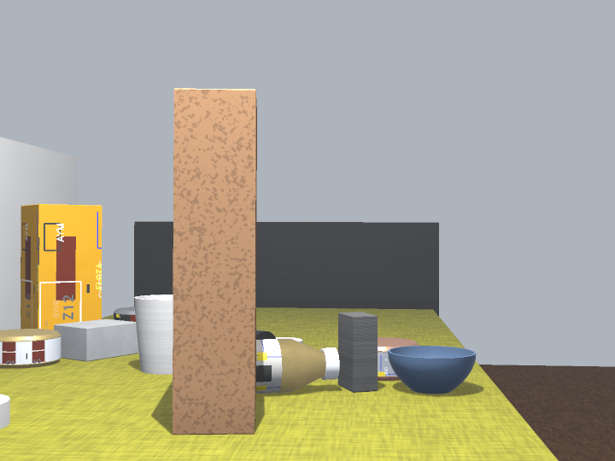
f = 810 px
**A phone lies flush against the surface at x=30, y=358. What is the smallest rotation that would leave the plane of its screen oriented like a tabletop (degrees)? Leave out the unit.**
90

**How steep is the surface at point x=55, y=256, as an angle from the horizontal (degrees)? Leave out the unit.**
90

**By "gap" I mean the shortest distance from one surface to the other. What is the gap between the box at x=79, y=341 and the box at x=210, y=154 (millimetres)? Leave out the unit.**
280

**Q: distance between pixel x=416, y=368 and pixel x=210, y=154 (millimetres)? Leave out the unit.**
288

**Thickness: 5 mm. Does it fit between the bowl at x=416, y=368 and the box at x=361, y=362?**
Yes

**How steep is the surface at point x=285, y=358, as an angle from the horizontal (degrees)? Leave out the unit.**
65

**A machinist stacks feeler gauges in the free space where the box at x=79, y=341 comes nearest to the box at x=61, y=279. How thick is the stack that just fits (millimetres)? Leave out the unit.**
35

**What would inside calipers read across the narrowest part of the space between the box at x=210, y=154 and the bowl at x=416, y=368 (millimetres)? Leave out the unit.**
136

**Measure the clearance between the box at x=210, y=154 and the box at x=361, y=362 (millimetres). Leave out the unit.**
103

